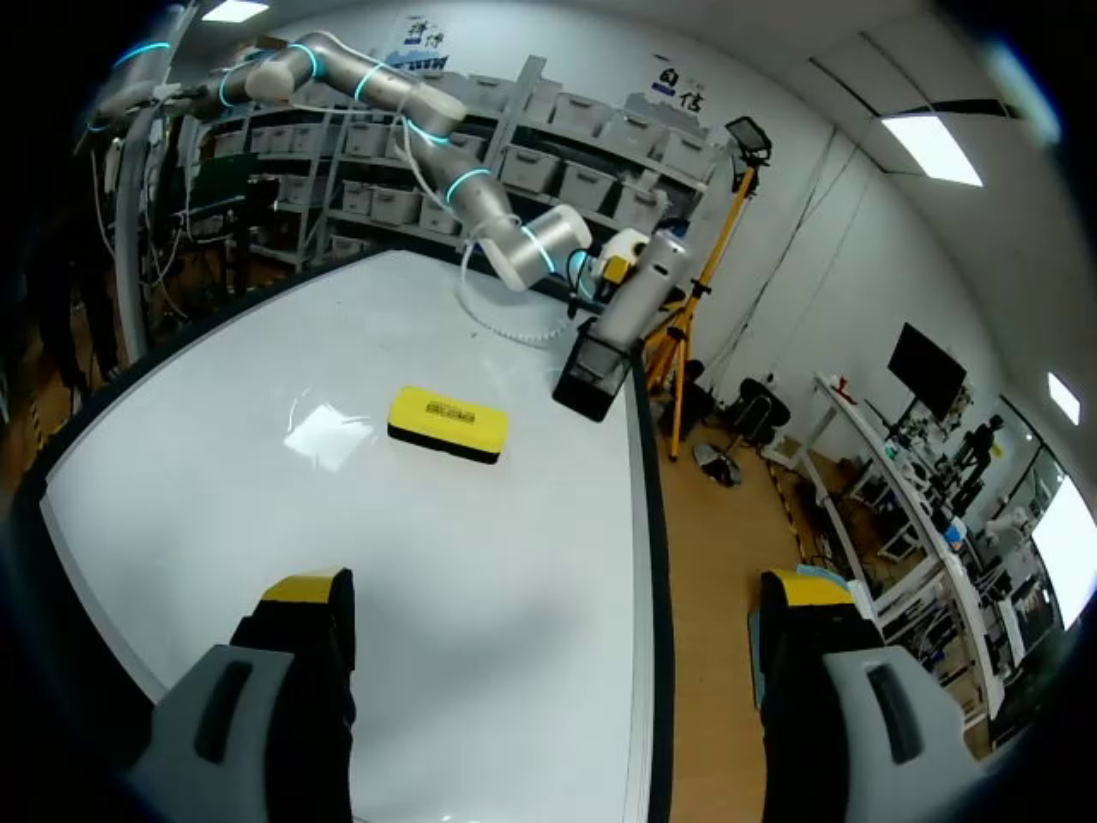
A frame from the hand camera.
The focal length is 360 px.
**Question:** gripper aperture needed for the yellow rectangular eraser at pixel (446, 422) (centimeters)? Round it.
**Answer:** 5

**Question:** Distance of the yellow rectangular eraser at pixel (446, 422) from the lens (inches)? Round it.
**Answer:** 12

